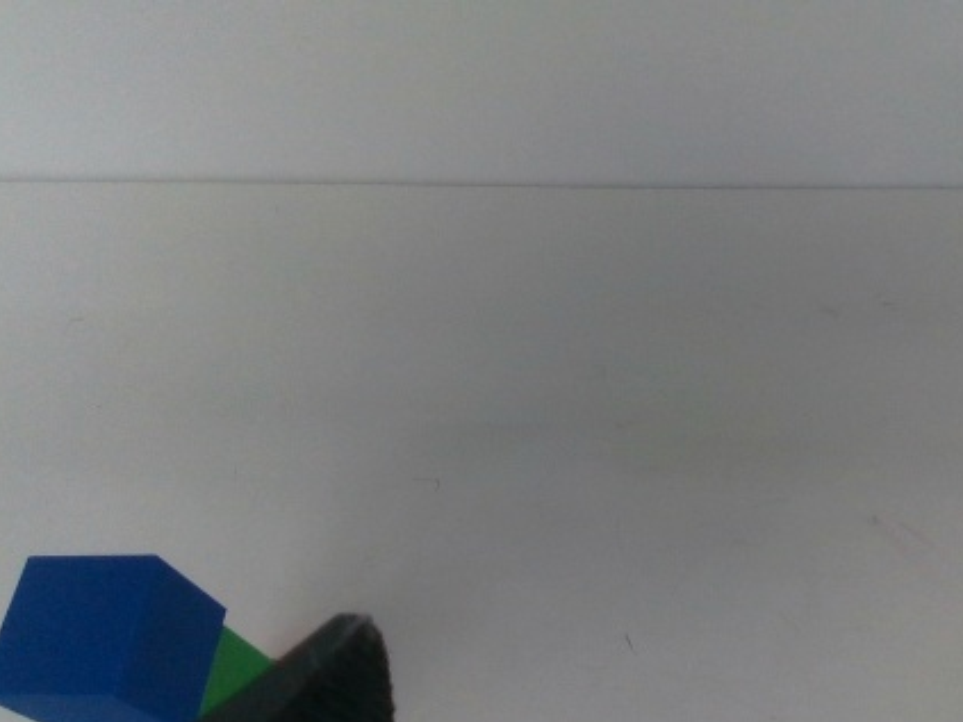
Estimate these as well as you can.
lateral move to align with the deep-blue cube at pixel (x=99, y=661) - 19 cm left.
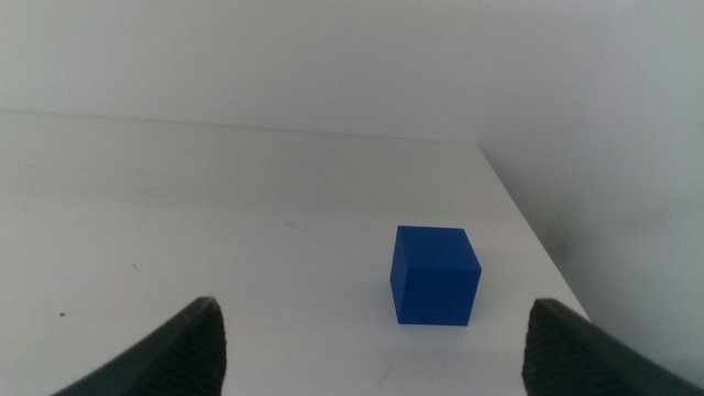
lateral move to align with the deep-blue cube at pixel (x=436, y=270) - 5 cm right.
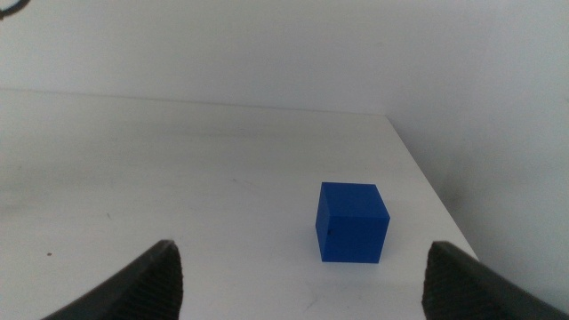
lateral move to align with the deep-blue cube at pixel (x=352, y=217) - 5 cm right.
